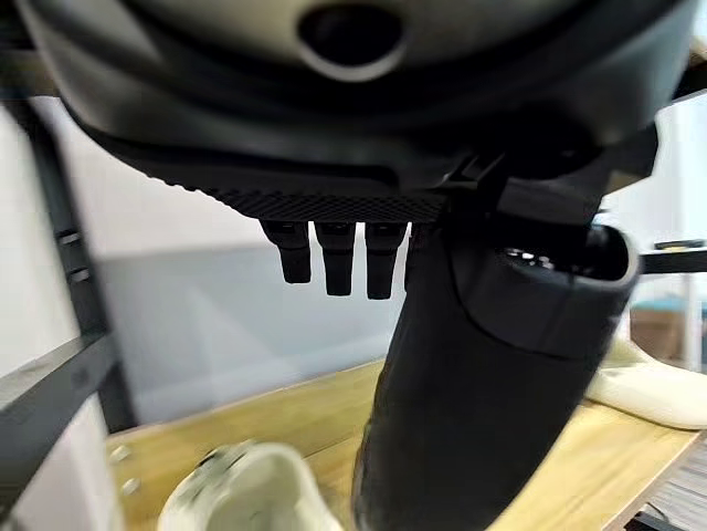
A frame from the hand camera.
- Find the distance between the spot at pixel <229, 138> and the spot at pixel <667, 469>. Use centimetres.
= 38.4
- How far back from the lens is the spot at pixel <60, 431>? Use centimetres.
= 9.6
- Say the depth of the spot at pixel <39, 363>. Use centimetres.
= 10.5
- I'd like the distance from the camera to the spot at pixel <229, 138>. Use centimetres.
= 5.1
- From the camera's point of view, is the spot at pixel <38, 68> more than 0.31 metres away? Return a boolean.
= false
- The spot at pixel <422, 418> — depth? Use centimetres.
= 6.4
